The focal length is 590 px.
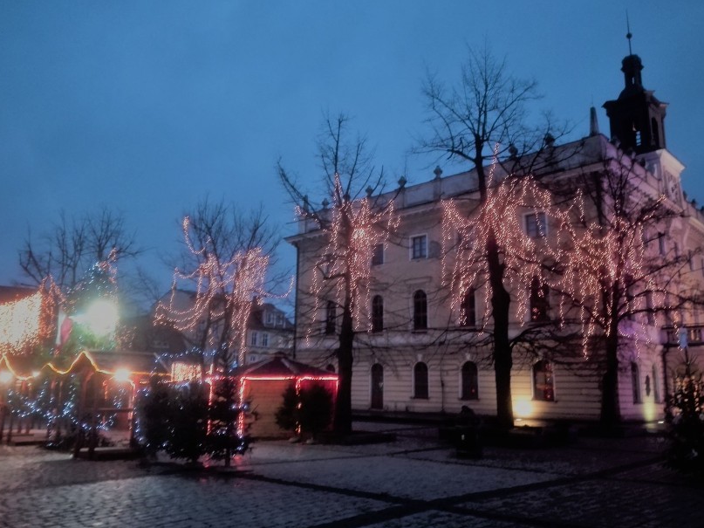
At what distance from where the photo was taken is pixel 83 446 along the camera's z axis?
54.3 ft

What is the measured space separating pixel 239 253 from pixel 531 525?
24.3m

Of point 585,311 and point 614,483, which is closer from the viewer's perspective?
point 614,483

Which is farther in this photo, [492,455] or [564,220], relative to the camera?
[564,220]

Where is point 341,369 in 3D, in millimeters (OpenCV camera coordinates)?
(-397, 4002, 22421)

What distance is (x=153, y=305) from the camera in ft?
124

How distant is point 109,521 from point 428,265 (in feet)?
105

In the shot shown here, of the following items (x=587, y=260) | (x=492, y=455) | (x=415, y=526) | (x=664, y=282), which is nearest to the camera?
(x=415, y=526)

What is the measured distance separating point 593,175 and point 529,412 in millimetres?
13369

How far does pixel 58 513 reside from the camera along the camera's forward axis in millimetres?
8483

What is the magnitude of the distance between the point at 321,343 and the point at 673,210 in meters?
24.3

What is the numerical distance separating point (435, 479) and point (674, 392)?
20.0ft

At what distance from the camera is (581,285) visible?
97.5 feet

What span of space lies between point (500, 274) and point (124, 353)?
44.7 ft

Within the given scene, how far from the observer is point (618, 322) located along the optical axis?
96.0ft

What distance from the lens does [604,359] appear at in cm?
2832

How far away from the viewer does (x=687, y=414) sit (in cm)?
1281

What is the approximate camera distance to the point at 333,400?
75.3 ft

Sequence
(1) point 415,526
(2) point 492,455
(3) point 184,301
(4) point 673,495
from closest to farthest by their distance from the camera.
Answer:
(1) point 415,526 → (4) point 673,495 → (2) point 492,455 → (3) point 184,301

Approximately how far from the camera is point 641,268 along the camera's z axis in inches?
1261

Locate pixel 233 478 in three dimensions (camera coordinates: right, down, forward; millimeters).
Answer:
(-2455, 4441, 12237)

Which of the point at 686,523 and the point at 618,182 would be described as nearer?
the point at 686,523

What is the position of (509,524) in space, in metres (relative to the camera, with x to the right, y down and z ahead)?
(2.18, 3.62, 8.22)
